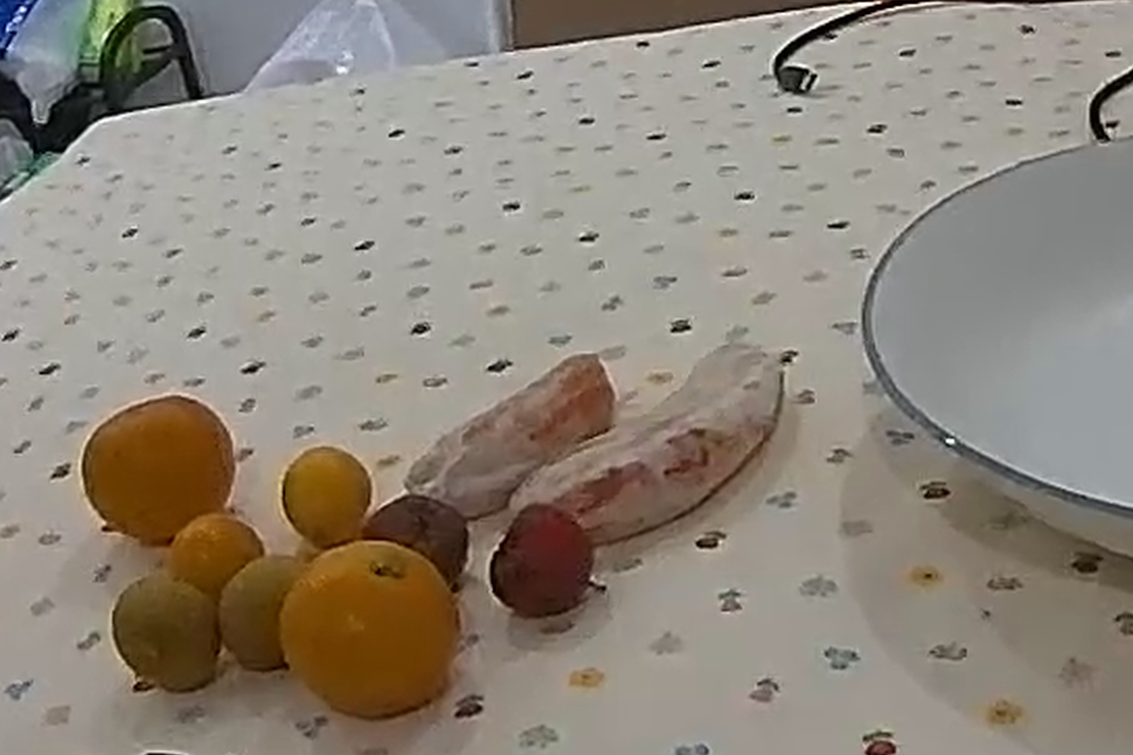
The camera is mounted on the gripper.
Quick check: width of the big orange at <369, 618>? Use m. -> ~0.039 m
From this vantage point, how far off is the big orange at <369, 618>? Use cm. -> ~32.5 cm
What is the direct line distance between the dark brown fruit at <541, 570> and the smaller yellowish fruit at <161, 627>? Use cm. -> ~9.2 cm
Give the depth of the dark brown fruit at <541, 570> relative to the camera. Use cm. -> ~35.2 cm
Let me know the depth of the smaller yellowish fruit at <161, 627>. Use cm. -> ~34.8 cm
